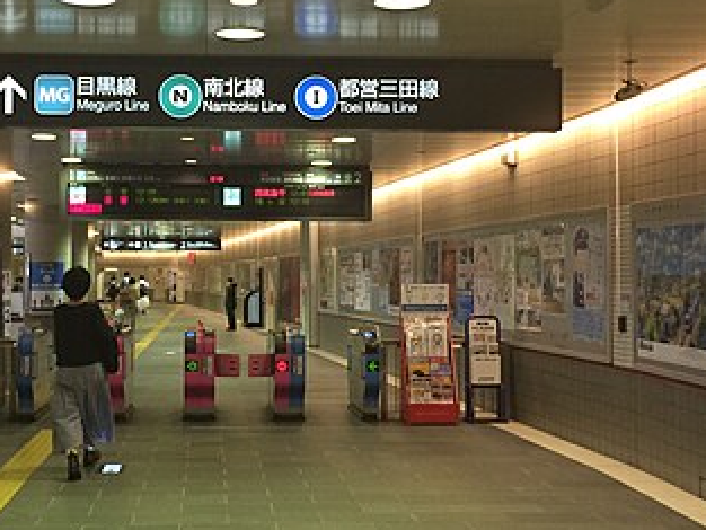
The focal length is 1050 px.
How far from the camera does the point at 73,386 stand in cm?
808

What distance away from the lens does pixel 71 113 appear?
20.8 ft

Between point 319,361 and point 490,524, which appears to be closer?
point 490,524

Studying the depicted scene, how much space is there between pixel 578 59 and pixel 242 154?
6667mm

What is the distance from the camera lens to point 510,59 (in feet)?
23.7

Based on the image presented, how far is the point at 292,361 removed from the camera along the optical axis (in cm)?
1152

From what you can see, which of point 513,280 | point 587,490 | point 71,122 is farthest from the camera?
point 513,280

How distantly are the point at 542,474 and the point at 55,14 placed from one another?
5.23m

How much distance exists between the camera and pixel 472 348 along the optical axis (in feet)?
38.6

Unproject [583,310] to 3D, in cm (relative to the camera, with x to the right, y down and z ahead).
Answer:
(213, 42, 1007)

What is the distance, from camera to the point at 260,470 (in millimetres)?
8628

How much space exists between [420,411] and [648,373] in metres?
3.33

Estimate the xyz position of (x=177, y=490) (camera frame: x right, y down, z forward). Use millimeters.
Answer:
(-1303, 1668, 7734)

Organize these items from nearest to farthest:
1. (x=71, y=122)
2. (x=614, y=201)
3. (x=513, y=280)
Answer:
(x=71, y=122) < (x=614, y=201) < (x=513, y=280)

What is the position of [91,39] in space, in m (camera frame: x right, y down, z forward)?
(-1.66, -1.44, 6.54)

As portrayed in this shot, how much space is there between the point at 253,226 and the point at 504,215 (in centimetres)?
1909

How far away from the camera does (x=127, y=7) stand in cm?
585

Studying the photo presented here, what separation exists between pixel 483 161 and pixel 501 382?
2859 millimetres

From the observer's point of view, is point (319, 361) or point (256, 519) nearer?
point (256, 519)

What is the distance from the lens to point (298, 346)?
37.9 ft

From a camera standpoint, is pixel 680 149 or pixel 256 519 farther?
pixel 680 149

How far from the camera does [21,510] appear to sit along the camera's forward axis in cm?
693

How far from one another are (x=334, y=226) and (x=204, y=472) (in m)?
12.8
